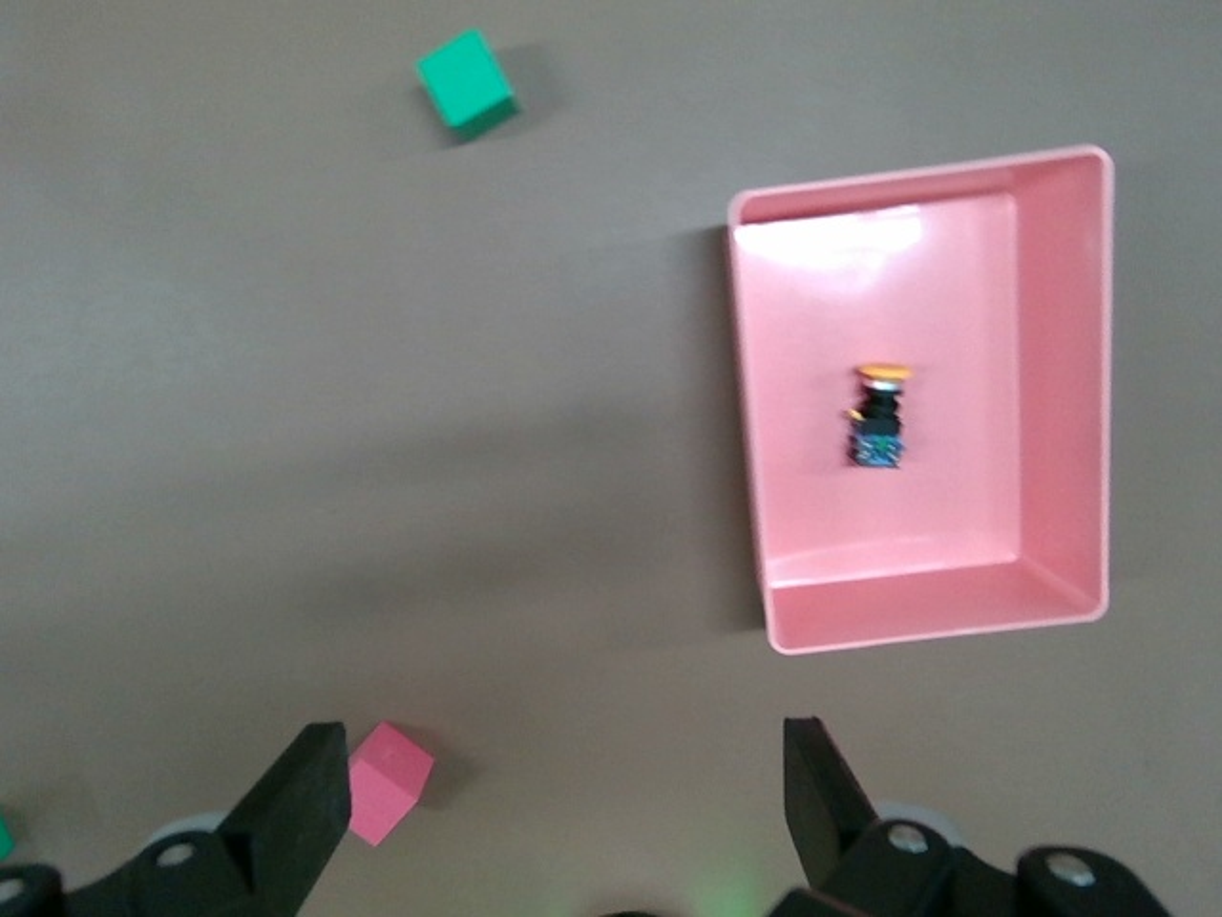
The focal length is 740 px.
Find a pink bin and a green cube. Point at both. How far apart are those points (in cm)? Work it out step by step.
Pink bin: pixel (965, 272), depth ≈ 57.0 cm
Green cube: pixel (468, 86), depth ≈ 50.4 cm
Offset in the image plane ≈ 38.8 cm
Depth offset = 57.0 − 50.4 = 6.6 cm
Straight-line distance = √(offset in the image plane² + depth offset²) = √(38.8² + 6.6²) = 39.4 cm
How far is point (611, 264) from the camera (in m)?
0.574
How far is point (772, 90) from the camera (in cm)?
54.5
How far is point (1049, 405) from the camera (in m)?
0.555
